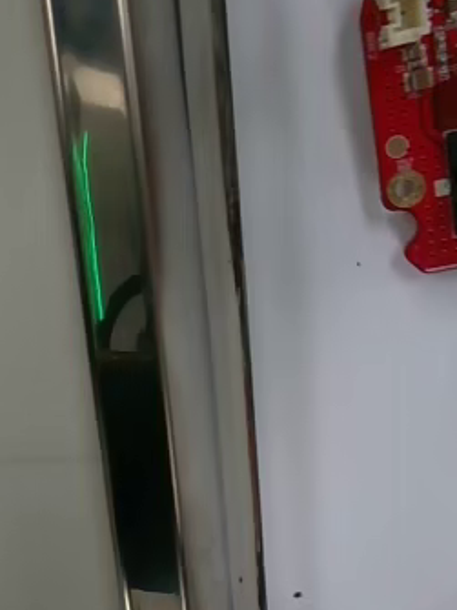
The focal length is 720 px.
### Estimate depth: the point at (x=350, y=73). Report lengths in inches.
4.9 inches.

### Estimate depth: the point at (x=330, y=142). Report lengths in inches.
5.0 inches.

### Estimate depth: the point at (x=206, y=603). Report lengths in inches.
4.6 inches.

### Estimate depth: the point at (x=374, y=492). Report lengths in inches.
5.4 inches.

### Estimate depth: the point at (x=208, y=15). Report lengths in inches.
4.6 inches.

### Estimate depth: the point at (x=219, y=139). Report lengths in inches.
4.7 inches.

